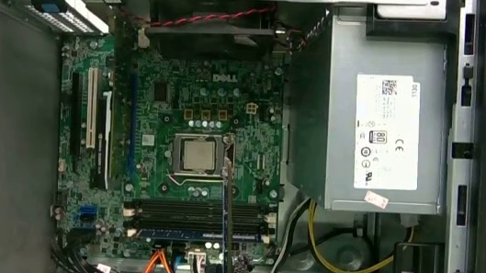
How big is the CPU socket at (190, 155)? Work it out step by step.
Actual span ≈ 5.4 cm
Endpoints: (173, 155), (223, 155)
Apparent span = 223 - 173 = 50 px
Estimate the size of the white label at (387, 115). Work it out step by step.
Actual span ≈ 7.7 cm
Endpoints: (385, 188), (389, 75)
Apparent span = sqrt((389 - 385)^2 + (188 - 75)^2) = 113 px
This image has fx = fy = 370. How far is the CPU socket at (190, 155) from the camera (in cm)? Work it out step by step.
Depth = focal length * actual span / apparent span = 370 * 5.4 / 50 = 40.0 cm
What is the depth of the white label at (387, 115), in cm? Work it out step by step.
Depth = focal length * actual span / apparent span = 370 * 7.7 / 113 = 25.2 cm
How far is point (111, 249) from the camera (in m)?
0.398
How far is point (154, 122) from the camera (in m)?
0.396
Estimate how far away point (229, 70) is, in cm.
39.2
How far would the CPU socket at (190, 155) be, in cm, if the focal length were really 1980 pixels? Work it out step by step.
Depth = focal length * actual span / apparent span = 1980 * 5.4 / 50 = 213.8 cm
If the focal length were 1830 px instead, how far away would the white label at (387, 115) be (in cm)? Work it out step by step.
Depth = focal length * actual span / apparent span = 1830 * 7.7 / 113 = 124.7 cm
